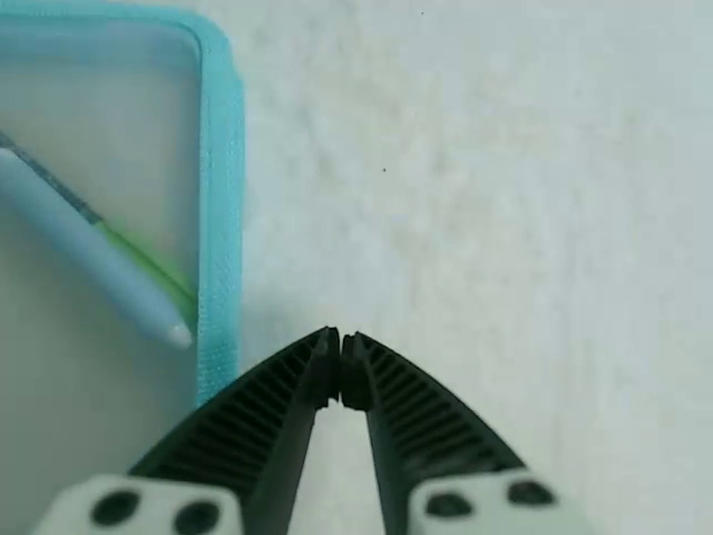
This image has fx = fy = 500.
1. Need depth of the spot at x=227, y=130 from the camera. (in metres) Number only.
0.180
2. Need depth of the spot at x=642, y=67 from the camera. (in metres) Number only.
0.214
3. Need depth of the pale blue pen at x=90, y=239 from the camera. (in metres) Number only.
0.160
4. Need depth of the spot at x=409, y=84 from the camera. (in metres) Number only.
0.200
